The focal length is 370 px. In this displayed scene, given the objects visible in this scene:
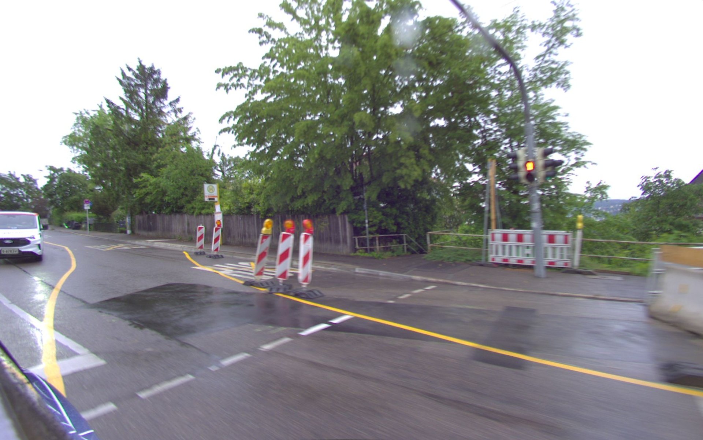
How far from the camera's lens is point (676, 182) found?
93.2ft

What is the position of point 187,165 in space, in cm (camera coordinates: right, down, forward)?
(-969, -318, 2228)

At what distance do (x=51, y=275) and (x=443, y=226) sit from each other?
16.0 meters

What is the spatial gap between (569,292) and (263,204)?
13.6 meters

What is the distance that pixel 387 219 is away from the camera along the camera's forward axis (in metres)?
15.5

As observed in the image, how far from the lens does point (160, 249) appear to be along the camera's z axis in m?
19.7

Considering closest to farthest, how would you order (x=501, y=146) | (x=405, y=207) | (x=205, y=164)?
1. (x=501, y=146)
2. (x=405, y=207)
3. (x=205, y=164)

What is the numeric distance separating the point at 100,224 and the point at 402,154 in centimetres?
3865

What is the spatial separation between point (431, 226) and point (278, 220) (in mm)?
7941

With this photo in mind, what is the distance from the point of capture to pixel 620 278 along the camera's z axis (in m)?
9.44

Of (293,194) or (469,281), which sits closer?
(469,281)

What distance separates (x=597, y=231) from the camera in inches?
703

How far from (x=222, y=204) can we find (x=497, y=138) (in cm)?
1568

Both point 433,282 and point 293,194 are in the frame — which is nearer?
point 433,282

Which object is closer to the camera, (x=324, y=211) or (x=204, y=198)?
(x=324, y=211)

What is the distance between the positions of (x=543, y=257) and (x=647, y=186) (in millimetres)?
28605

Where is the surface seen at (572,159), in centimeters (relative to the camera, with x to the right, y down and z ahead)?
(681, -173, 1097)

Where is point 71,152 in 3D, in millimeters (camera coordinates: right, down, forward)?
(-30005, -7024, 39928)

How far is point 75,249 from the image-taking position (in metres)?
19.5

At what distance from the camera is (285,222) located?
17.2 m

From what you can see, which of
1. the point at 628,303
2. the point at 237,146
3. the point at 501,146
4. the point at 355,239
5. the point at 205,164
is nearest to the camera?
the point at 628,303

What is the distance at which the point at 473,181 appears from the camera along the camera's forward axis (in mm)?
13083

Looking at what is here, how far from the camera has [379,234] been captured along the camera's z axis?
15802 millimetres
